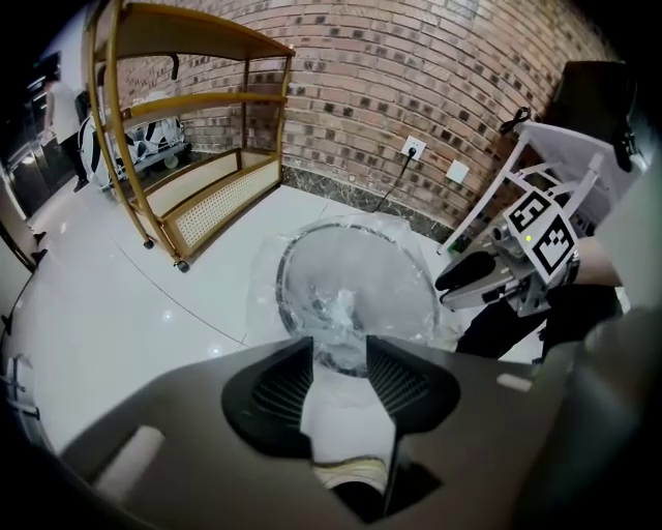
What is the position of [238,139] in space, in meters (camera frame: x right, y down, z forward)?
(-0.554, -0.710, 0.673)

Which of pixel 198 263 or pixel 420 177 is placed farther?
pixel 420 177

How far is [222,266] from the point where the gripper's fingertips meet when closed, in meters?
0.492

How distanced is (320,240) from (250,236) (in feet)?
1.340

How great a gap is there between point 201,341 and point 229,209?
444mm

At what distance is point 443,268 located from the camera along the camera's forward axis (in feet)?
2.263

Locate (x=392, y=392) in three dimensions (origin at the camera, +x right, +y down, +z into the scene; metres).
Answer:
(0.031, 0.070, 0.067)

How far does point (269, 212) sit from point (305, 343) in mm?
679

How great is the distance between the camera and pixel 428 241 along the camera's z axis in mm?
808

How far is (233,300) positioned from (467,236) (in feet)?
3.768

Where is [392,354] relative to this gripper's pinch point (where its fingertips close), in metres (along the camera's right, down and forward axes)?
(0.020, -0.008, -0.042)

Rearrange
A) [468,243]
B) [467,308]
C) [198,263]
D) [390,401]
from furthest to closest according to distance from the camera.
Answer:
[468,243] > [467,308] > [198,263] > [390,401]

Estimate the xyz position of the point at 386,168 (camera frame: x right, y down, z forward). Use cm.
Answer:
(24.3, -44.9, 65.7)

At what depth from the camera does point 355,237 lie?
28.2 cm

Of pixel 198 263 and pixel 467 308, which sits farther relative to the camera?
pixel 467 308

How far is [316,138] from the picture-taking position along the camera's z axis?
0.629m

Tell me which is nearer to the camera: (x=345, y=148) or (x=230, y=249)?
(x=230, y=249)

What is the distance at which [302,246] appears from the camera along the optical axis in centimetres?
22.9

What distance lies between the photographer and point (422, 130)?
492 mm

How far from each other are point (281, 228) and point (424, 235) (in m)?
0.771

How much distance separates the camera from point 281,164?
29.44 inches

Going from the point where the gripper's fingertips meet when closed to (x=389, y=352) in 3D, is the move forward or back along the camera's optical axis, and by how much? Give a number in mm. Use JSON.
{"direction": "back", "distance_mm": 39}

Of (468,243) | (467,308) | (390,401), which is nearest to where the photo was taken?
(390,401)

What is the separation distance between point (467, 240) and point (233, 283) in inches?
45.81

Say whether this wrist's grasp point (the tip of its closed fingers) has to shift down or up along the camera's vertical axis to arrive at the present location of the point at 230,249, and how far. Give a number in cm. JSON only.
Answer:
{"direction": "up", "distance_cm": 9.8}

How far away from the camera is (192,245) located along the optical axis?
38.6 cm

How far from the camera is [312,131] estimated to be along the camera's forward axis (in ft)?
1.998
